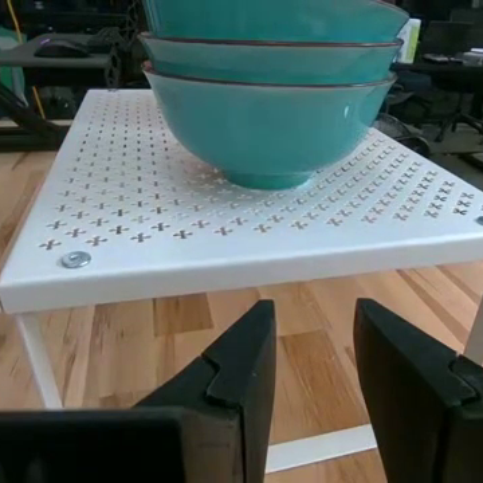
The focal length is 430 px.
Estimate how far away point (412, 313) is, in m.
0.354
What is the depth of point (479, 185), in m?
2.919
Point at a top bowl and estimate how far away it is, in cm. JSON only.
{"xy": [291, 20], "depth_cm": 15.2}
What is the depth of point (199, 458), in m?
0.039
